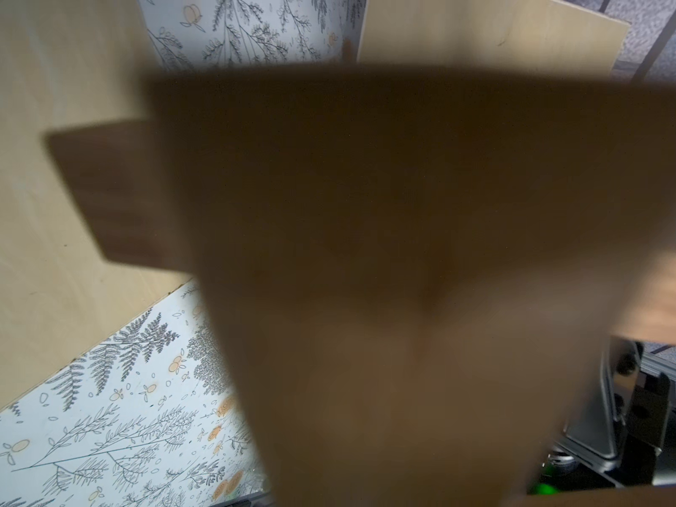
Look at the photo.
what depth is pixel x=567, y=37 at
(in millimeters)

296 mm

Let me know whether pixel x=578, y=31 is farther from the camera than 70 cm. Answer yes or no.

No

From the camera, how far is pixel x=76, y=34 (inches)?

6.9 in

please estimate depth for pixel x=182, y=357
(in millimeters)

331 mm

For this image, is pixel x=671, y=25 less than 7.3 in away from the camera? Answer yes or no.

No

